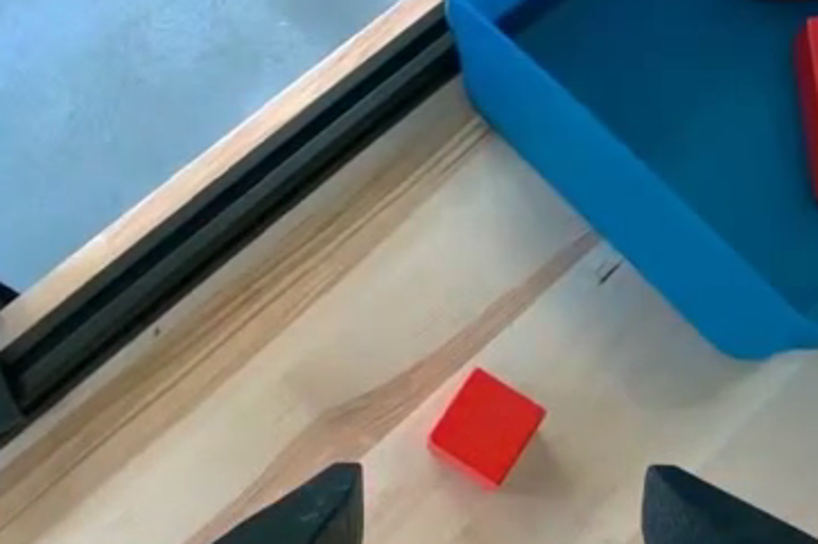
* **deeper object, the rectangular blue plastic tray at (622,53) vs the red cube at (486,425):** The rectangular blue plastic tray.
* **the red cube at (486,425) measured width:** 2.8 centimeters.
